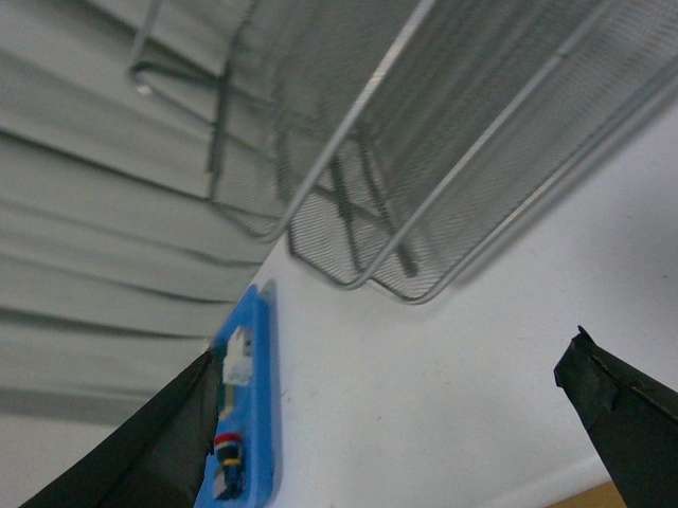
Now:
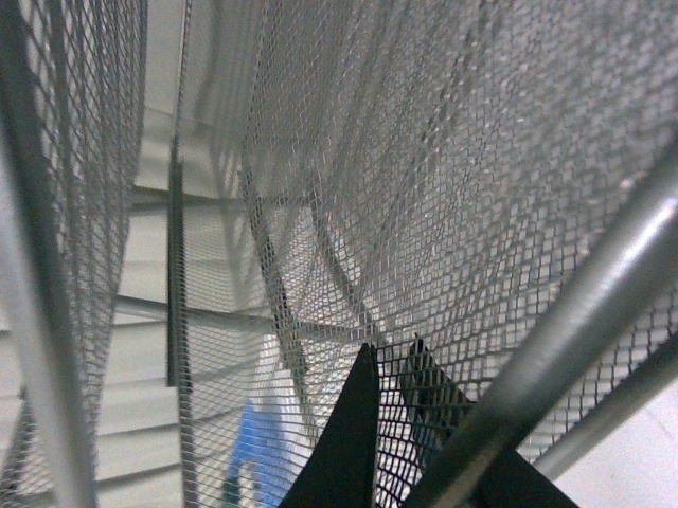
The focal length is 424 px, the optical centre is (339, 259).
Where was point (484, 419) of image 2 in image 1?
on the gripper
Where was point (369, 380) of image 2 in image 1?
on the gripper
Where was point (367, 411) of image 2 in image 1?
on the gripper
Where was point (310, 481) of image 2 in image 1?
on the gripper
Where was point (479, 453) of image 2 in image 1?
on the gripper
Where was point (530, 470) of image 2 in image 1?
on the gripper
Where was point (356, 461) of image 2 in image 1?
on the gripper
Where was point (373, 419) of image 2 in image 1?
on the gripper
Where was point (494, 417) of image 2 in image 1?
on the gripper
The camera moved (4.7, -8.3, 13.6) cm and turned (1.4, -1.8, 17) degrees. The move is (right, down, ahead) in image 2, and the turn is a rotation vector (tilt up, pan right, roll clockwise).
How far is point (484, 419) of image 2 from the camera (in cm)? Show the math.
Match in image 1: it moves with the camera, so can't triangulate
Depth by eye ≈ 7.4 cm
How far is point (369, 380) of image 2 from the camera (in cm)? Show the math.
Match in image 1: it moves with the camera, so can't triangulate
Depth by eye ≈ 8.3 cm
